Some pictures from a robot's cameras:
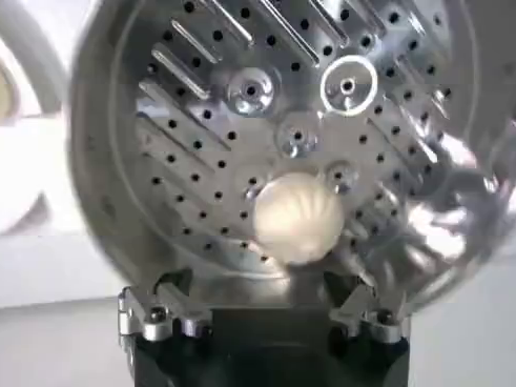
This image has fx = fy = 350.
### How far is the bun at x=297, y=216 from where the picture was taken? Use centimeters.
27.6

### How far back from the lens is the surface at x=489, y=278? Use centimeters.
55.6

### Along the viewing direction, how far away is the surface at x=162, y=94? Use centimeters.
25.1

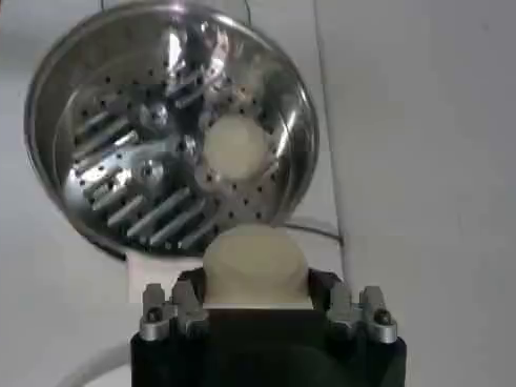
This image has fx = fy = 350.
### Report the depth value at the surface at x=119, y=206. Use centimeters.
37.2

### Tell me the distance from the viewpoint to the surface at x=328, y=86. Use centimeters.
69.2

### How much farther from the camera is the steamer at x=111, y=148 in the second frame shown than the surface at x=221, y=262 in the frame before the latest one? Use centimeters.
8.5

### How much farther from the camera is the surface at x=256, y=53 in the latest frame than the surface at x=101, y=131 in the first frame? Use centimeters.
18.5

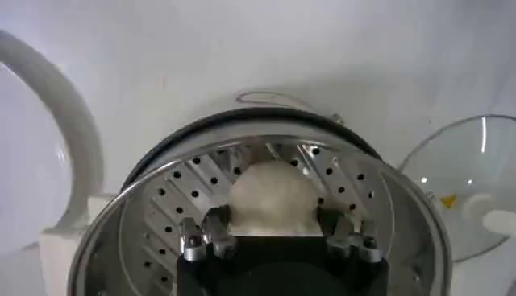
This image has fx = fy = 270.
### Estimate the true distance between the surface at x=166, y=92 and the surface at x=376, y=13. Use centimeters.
29.8

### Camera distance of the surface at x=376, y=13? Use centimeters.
35.0

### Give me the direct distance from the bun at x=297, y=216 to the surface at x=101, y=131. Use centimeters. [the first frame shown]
15.6

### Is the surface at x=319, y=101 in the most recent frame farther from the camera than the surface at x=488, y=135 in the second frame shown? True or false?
False.

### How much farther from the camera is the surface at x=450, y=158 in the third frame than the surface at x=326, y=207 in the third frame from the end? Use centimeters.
16.8

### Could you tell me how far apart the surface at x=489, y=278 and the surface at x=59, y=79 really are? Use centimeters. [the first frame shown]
66.1

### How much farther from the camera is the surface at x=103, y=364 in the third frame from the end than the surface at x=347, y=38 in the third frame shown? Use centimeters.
6.6

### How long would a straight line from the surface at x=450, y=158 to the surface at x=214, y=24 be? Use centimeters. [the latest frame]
43.4

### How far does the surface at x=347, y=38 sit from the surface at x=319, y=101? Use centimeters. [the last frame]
9.1

